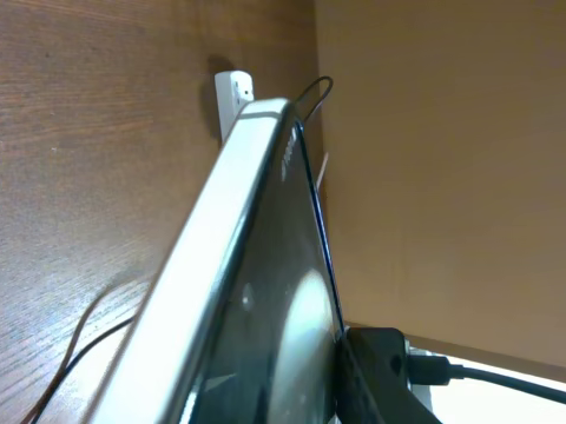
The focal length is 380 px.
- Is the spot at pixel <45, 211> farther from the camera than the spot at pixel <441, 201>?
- no
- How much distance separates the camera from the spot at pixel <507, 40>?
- approx. 0.657m
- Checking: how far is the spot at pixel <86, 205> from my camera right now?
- approx. 0.339m
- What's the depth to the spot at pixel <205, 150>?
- approx. 0.488m
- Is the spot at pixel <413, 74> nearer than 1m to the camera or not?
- yes
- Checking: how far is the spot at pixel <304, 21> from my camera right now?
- approx. 0.754m
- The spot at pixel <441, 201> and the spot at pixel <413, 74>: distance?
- approx. 0.269m
